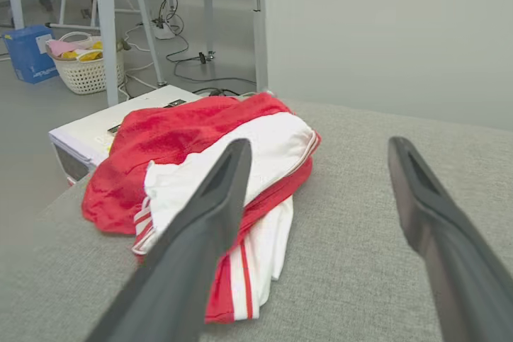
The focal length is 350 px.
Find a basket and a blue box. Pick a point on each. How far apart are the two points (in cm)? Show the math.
Basket: at (80, 72), depth ≈ 126.2 cm
Blue box: at (32, 64), depth ≈ 136.7 cm
Offset across the image ≈ 27.5 cm
Depth offset = 136.7 - 126.2 = 10.5 cm
Total distance = √(offset across the image² + depth offset²) = √(27.5² + 10.5²) = 29.4 cm
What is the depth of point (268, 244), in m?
0.254
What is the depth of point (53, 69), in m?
1.455
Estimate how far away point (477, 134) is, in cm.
43.4
